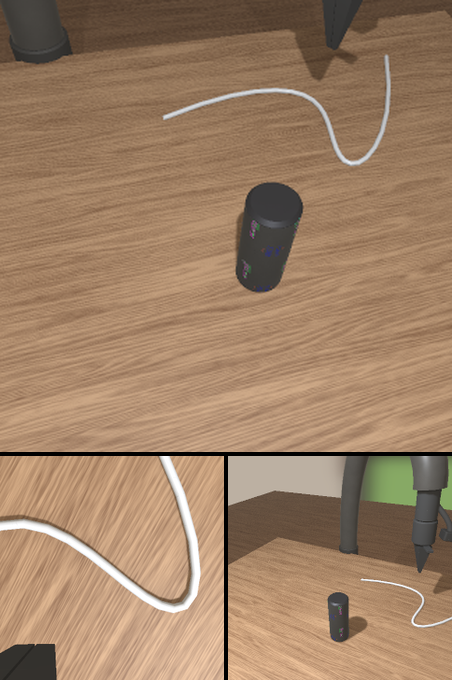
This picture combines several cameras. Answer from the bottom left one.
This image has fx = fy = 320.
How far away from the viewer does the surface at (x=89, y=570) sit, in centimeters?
About 24.0 centimeters from the camera.
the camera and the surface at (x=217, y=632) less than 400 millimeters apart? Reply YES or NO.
YES
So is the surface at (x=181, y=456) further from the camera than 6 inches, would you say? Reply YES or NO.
YES
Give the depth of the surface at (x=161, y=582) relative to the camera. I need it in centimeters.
Close to 24.4 centimeters.
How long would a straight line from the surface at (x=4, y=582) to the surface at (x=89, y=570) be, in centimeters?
Close to 6.4 centimeters.
